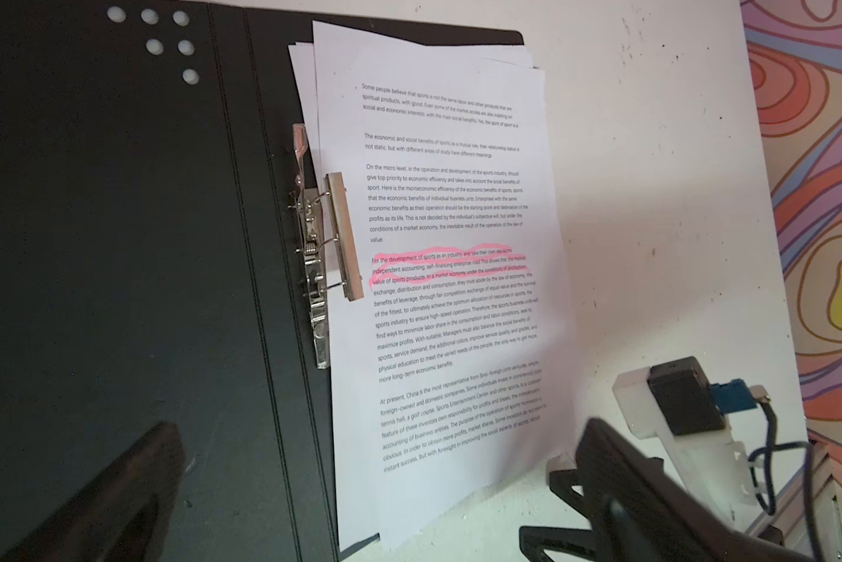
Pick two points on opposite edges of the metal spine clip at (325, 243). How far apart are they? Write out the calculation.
Real size: about 3.4 cm
Edge pixels: (299, 248), (353, 239)
Size in the image = sqrt((353 - 299)^2 + (248 - 239)^2) = 55 px
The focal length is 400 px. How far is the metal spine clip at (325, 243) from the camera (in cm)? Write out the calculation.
Distance = focal length * real size / size in the image = 400 * 3.4 / 55 = 24.7 cm
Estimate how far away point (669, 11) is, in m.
0.472
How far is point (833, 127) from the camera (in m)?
0.547
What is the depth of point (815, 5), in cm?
55.2
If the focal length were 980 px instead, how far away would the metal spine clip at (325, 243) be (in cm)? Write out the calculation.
Distance = focal length * real size / size in the image = 980 * 3.4 / 55 = 60.6 cm
